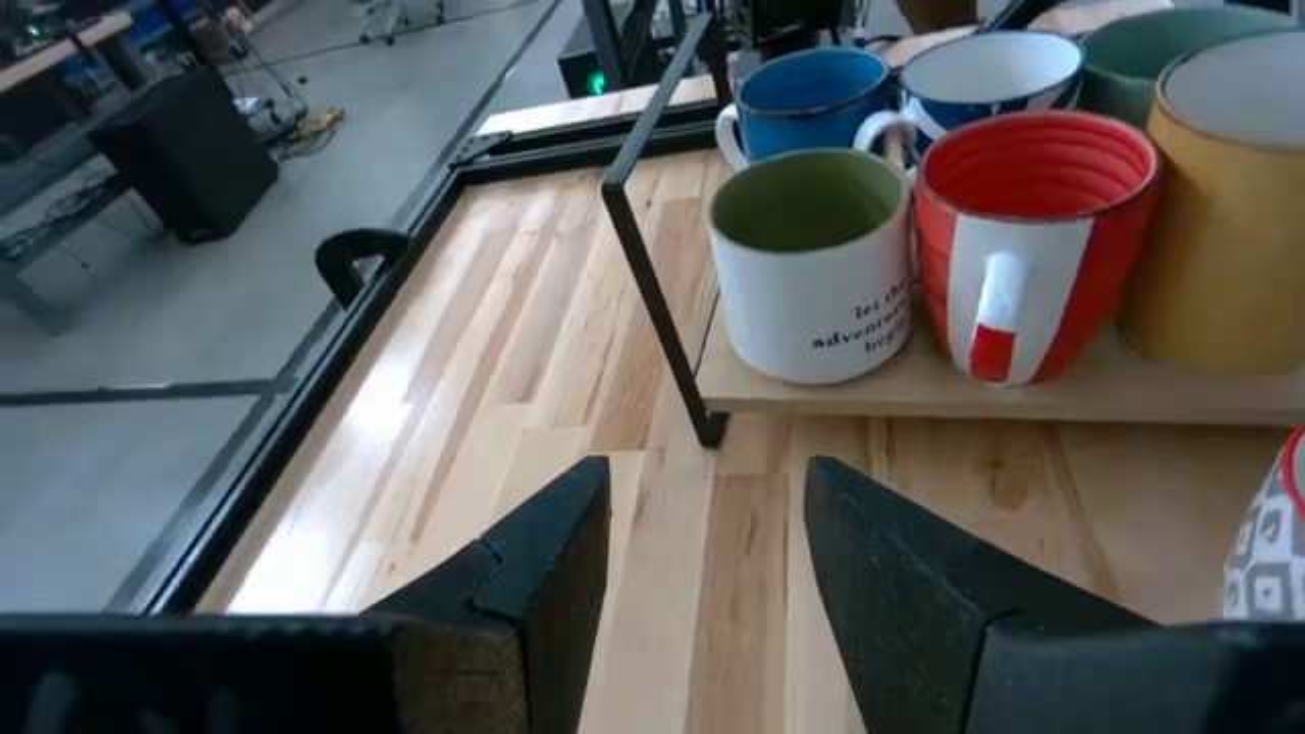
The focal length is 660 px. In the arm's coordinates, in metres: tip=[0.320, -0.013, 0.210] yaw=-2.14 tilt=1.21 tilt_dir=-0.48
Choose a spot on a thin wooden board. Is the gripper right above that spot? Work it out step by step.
Thin wooden board: at (1122, 388)
Going straight down, the gripper lands: below the image
Gap right in the image ~ 0.170 m
Gap up in the image ~ 0.157 m
Image right, in the arm's axes = (cos(yaw), sin(yaw)) = (cos(-2.14), sin(-2.14)) = (-0.539, -0.842)
Image up, in the arm's axes = (-sin(yaw), cos(yaw)) = (0.842, -0.539)
Move = gap right * image right + gap up * image up = 0.170 * (-0.539, -0.842) + 0.157 * (0.842, -0.539) = (0.041, -0.228) m
Goal = tip + move = (0.320, -0.013) + (0.041, -0.228) = (0.361, -0.241) m
Distance to move = sqrt(0.041**2 + (-0.228)**2) = 0.232 m
Lined up (within 0.02 m)? 0.232 >= 0.02, so no
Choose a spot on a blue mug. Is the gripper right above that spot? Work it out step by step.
Blue mug: at (837, 80)
Going straight down, the gripper lands: below the image
Gap right in the image ~ 0.083 m
Gap up in the image ~ 0.337 m
Image right, in the arm's axes = (cos(yaw), sin(yaw)) = (cos(-2.14), sin(-2.14)) = (-0.539, -0.842)
Image up, in the arm's axes = (-sin(yaw), cos(yaw)) = (0.842, -0.539)
Move = gap right * image right + gap up * image up = 0.083 * (-0.539, -0.842) + 0.337 * (0.842, -0.539) = (0.239, -0.252) m
Goal = tip + move = (0.320, -0.013) + (0.239, -0.252) = (0.559, -0.265) m
Distance to move = sqrt(0.239**2 + (-0.252)**2) = 0.347 m
Lined up (within 0.02 m)? 0.347 >= 0.02, so no
